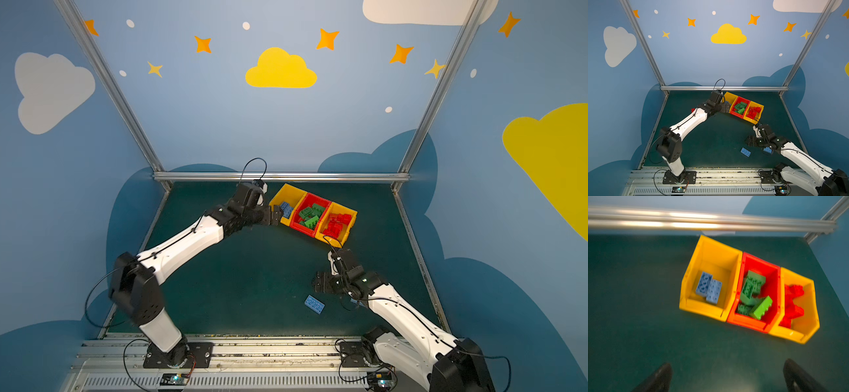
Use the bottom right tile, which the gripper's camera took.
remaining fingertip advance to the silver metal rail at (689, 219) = 30.6 cm
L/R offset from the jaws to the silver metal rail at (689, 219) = 9.3 cm to the left
